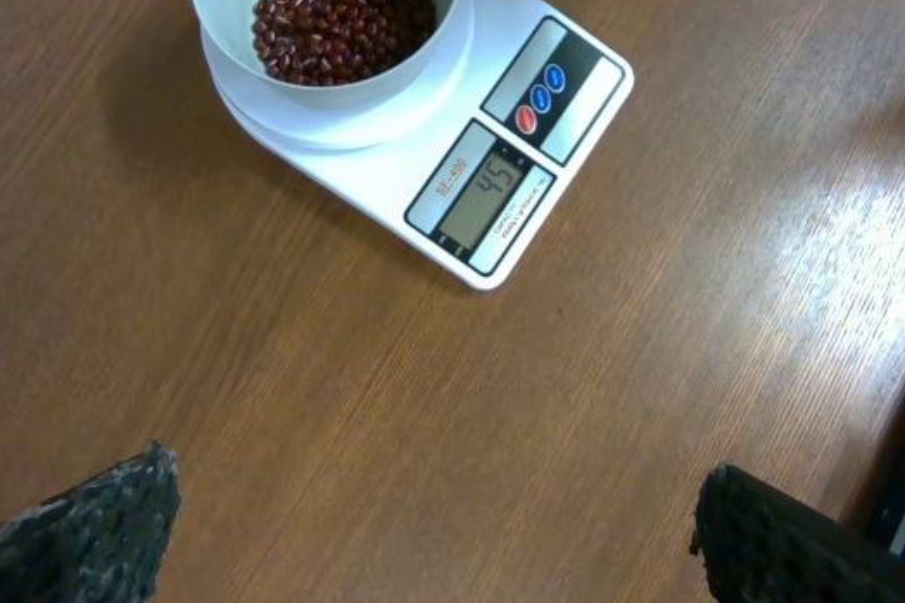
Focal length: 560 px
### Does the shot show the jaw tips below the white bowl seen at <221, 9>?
Yes

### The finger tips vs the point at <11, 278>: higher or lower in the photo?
Lower

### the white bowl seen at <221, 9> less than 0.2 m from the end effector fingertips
No

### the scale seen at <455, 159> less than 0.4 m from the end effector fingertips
Yes

